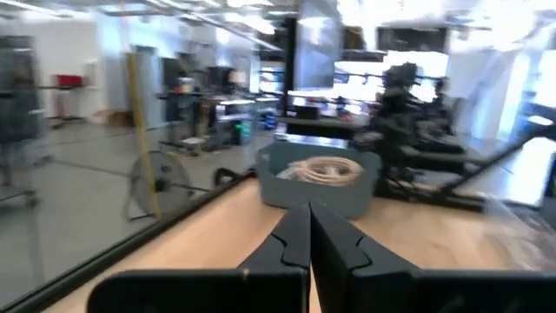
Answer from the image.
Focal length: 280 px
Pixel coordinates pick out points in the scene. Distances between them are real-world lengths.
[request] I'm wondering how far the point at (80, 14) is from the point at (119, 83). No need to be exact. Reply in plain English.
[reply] The point at (119, 83) and the point at (80, 14) sit about 125 centimetres from each other.
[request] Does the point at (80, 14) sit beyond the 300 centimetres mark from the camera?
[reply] Yes.
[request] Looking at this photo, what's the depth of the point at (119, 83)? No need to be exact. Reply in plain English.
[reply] The distance between the lens and the point at (119, 83) is 523 centimetres.
